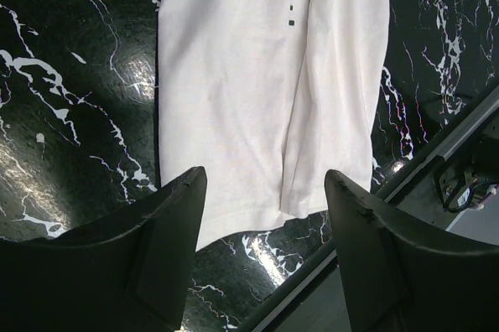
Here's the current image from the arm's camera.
Operator: The white cloth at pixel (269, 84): nearer than 3 inches to the end effector's fingertips?
Robot: No
